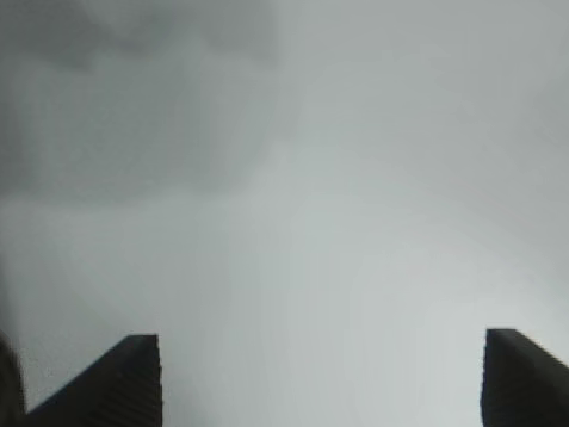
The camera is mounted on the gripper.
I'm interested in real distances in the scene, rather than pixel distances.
**How far from pixel <66, 154> is pixel <332, 167>?**
0.111 meters

**Give me the range from the camera to pixel <562, 384>.**
0.093 meters

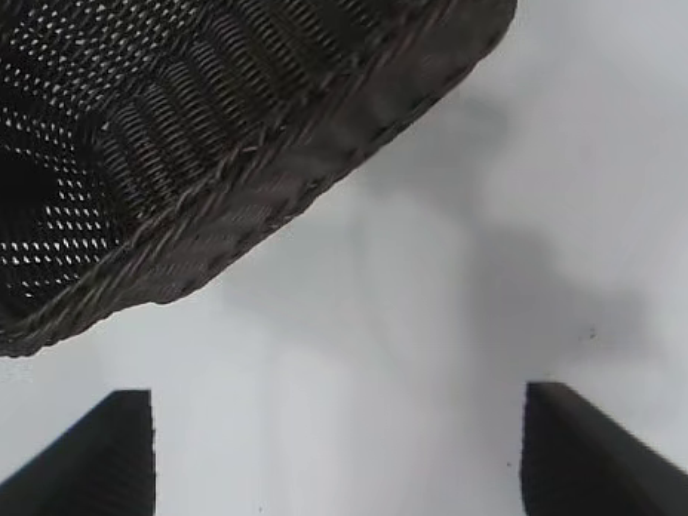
**How far from pixel <137, 503> is pixel <22, 441>?**
0.378 meters

**Give me the range from the camera to pixel <338, 331>.**
0.338 meters

